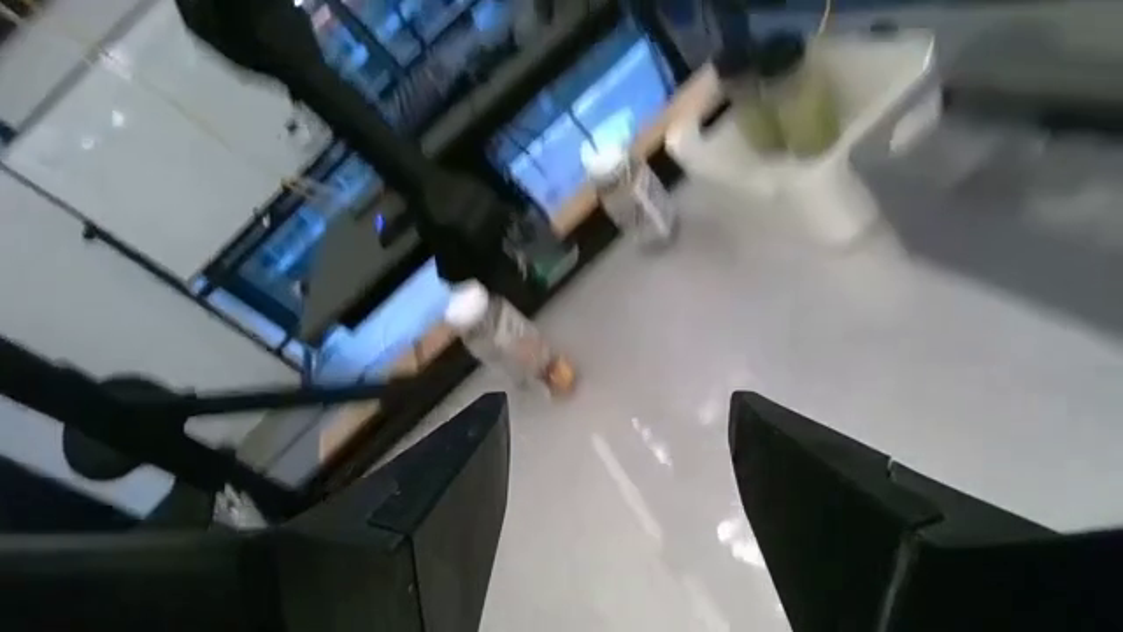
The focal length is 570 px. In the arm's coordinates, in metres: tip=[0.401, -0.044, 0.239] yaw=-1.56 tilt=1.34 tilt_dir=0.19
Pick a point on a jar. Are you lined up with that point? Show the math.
Jar: pixel (500, 336)
Spot straight below the gripper: below the image
Offset right in the image: about -0.208 m
Offset up in the image: about 0.318 m
Image right, in the arm's axes = (cos(yaw), sin(yaw)) = (cos(-1.56), sin(-1.56)) = (0.011, -1.000)
Image up, in the arm's axes = (-sin(yaw), cos(yaw)) = (1.000, 0.011)
Move = offset right * image right + offset up * image up = -0.208 * (0.011, -1.000) + 0.318 * (1.000, 0.011) = (0.316, 0.211) m
Target = tip + move = (0.401, -0.044) + (0.316, 0.211) = (0.717, 0.167) m
Length of the move = sqrt(0.316^2 + 0.211^2) = 0.380 m
Lined up (within 0.02 m)? 0.380 >= 0.02, so no
